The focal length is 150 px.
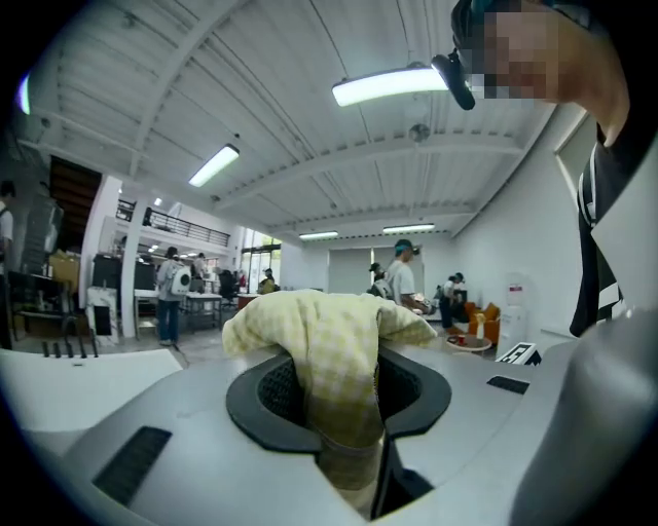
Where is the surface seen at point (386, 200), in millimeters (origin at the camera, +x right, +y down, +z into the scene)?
(1079, -1263, 3008)

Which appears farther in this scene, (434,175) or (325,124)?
(434,175)

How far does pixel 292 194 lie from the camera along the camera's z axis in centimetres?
287.7

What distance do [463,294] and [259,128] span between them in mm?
5463

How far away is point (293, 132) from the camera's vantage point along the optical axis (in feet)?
4.910

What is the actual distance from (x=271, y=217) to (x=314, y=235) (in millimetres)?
1255

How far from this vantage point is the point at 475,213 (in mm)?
2572

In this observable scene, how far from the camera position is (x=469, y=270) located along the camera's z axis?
10.950 ft

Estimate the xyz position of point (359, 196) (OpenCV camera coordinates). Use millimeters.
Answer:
(506, -1291, 2926)

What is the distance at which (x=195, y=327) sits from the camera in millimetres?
2462

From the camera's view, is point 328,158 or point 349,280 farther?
point 349,280

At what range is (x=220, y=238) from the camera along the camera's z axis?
15.230 feet

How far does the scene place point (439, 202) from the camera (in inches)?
111.35

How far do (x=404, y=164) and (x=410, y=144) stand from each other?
0.564 meters

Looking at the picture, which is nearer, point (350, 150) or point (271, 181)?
point (350, 150)

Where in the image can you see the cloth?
(330, 349)

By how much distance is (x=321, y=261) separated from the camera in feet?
16.060

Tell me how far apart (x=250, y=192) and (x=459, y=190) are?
12.548 feet
